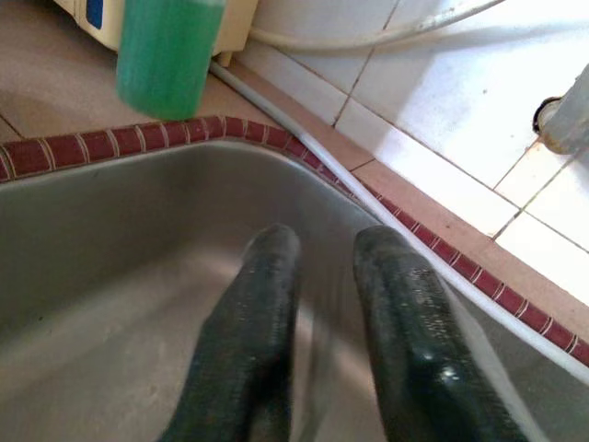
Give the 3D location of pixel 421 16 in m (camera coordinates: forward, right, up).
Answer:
(0.310, 0.107, 0.169)

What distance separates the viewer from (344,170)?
1.003ft

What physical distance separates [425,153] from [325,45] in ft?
0.463

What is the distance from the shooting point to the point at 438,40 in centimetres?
30.9

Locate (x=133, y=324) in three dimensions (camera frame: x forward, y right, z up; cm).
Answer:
(29.9, -13.1, -8.9)

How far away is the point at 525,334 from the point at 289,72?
0.317 metres

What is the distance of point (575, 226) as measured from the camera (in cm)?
30.0

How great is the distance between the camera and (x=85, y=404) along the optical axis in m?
0.248

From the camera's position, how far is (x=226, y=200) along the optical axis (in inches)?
12.63

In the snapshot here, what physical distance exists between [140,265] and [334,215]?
0.547ft

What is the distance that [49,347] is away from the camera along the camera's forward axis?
249 millimetres

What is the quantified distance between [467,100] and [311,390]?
0.285 meters

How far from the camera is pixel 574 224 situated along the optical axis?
300 mm

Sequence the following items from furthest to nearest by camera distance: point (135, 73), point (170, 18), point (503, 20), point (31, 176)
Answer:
point (503, 20)
point (135, 73)
point (170, 18)
point (31, 176)

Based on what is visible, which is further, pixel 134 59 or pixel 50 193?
pixel 134 59

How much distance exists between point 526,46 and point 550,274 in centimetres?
19.1

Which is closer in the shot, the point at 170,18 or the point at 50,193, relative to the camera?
the point at 50,193

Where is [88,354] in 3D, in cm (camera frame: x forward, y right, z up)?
(26.8, -15.1, -10.1)

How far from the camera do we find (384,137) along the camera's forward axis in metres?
0.359

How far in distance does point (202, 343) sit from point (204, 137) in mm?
241

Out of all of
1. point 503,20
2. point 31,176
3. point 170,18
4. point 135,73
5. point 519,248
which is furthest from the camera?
point 519,248

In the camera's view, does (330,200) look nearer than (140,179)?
No

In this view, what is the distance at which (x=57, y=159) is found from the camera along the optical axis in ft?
0.646
